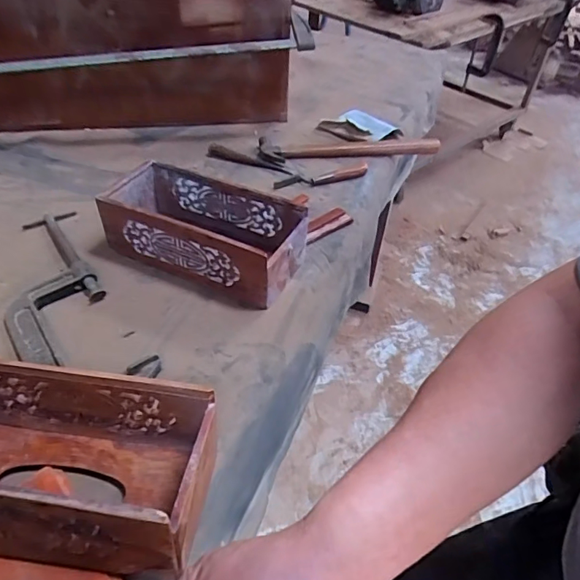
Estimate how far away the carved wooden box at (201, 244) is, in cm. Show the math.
Edge pixels: (99, 195), (293, 275)
True size parallel to the image plane ≈ 29.4 cm
Size in the image = √((293 - 99)² + (275 - 195)²) = 210 px
Focal length ≈ 460 px
Depth = focal length · true size / size in the image = 460 · 29.4 / 210 = 64.4 cm
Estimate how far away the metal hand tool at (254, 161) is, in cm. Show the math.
Edge pixels: (206, 153), (292, 172)
True size parallel to the image plane ≈ 16.5 cm
Size in the image = √((292 - 206)² + (172 - 153)²) = 88 px
Depth = focal length · true size / size in the image = 460 · 16.5 / 88 = 86.2 cm
